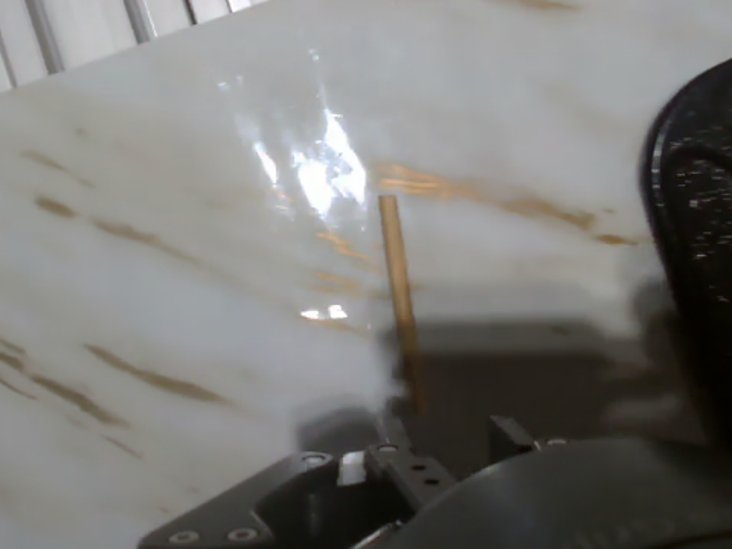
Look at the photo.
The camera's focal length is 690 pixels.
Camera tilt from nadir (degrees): 1°
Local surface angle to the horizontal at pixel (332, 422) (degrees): 0°
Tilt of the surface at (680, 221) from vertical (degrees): 87°
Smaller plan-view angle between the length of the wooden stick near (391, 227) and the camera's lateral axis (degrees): 82°
